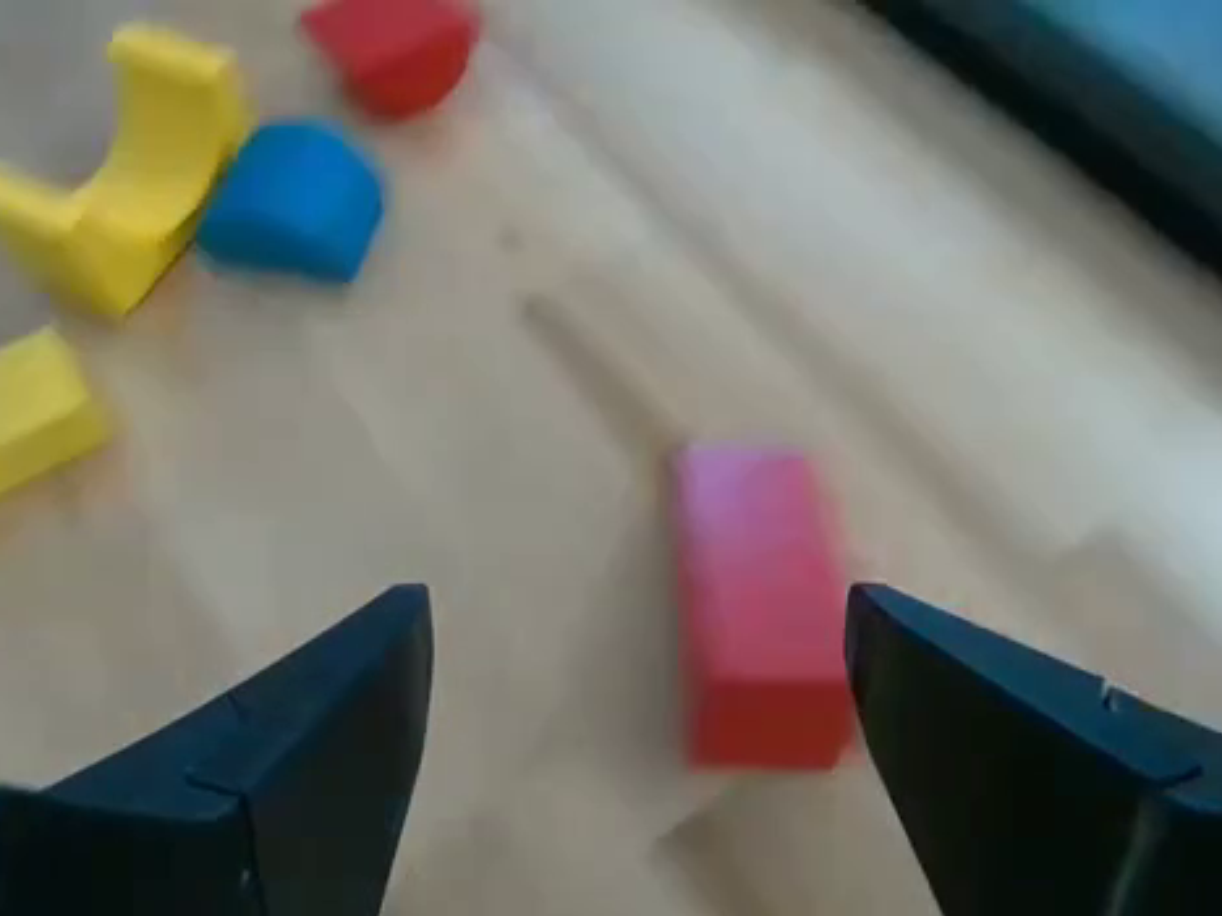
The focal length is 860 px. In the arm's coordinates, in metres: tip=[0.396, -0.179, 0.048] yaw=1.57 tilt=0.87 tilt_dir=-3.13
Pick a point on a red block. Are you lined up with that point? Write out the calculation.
Red block: at (760, 608)
Going straight down, the gripper lands at: (631, 719)
Offset right in the picture ≈ 0.022 m
Offset up in the picture ≈ 0.014 m
Picture right, in the arm's axes = (cos(yaw), sin(yaw)) = (cos(1.57), sin(1.57)) = (0.001, 1.000)
Picture up, in the arm's axes = (-sin(yaw), cos(yaw)) = (-1.000, 0.001)
Move = offset right · picture right + offset up · picture up = 0.022 · (0.001, 1.000) + 0.014 · (-1.000, 0.001) = (-0.014, 0.022) m
Target = tip + move = (0.396, -0.179) + (-0.014, 0.022) = (0.382, -0.157) m
Length of the move = √((-0.014)² + 0.022²) = 0.026 m
Lined up (within 0.02 m)? 0.026 ≥ 0.02, so no
